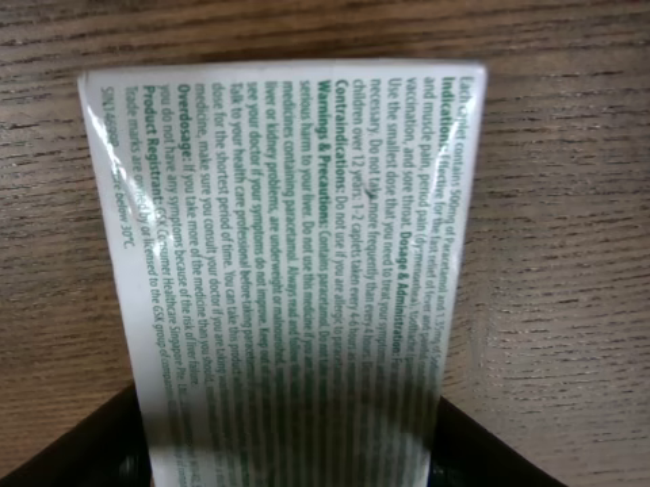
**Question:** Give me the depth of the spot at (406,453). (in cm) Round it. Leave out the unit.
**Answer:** 8

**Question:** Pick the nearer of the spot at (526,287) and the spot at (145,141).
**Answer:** spot at (145,141)

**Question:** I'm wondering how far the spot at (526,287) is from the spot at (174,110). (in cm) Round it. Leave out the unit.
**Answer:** 8

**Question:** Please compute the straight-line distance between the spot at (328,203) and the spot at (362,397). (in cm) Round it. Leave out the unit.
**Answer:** 3

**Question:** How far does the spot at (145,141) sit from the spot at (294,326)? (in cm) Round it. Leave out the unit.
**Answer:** 3

